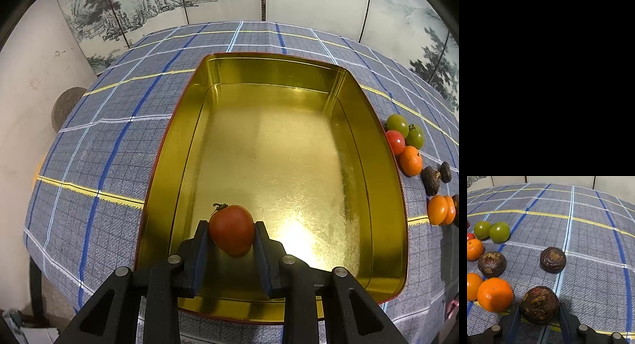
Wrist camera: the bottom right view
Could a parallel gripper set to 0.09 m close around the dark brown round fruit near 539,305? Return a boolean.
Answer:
true
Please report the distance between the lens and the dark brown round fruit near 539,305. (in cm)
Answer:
Looks like 10.0 cm.
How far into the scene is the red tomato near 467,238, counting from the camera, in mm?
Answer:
I'd estimate 176 mm.
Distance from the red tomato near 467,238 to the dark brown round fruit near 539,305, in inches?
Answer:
I get 7.0 in.
